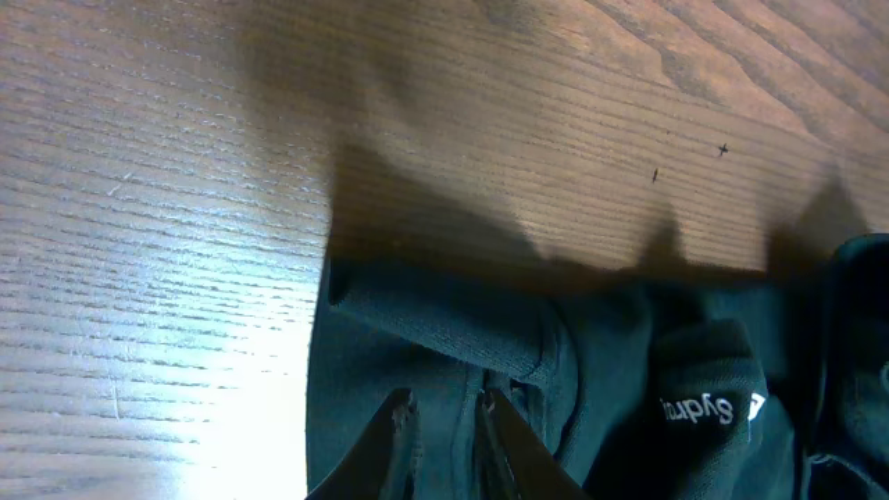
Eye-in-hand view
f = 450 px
Are my finger tips less than 180mm off from the garment @ column 692, row 390? Answer: yes
